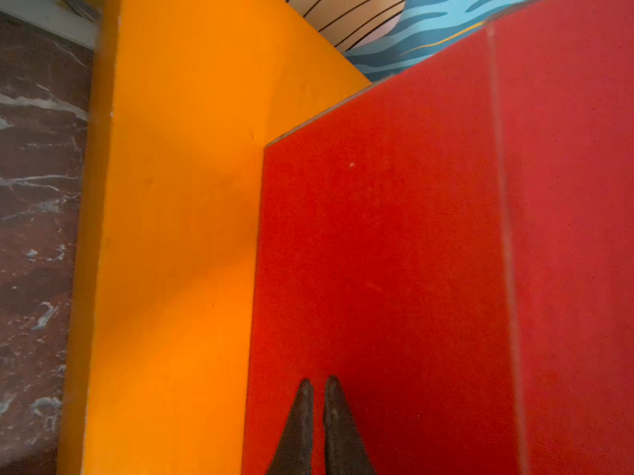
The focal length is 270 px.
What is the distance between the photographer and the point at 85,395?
0.097m

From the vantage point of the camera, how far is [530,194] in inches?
2.46

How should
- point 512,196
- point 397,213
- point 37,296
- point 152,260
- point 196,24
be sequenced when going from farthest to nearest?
point 37,296
point 196,24
point 152,260
point 397,213
point 512,196

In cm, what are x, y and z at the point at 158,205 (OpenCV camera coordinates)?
(-6.8, -1.3, 11.4)

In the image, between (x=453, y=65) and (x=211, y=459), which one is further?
(x=211, y=459)

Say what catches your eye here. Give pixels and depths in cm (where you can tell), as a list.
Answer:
- orange shoebox (173, 206): 11.9 cm
- red shoebox (391, 268): 8.4 cm
- dark marbled table (1, 226)

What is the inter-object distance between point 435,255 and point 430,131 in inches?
1.45

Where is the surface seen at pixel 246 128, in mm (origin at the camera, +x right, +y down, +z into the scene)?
(-40, -57, 149)

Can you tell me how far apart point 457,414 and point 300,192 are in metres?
0.095

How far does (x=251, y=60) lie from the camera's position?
155mm

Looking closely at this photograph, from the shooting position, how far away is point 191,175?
0.410 ft

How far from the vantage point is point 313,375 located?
4.17 inches

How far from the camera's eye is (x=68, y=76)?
0.186m

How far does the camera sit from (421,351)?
7.4 cm

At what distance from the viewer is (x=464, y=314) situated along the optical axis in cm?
6.8

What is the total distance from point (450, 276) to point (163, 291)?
4.31 inches

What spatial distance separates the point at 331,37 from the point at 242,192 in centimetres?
18.9

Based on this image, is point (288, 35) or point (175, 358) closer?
point (175, 358)
